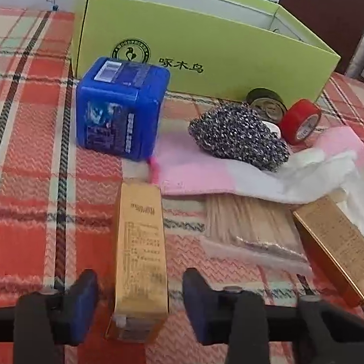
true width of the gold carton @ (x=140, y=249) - 22 mm.
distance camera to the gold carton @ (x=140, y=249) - 155 mm.
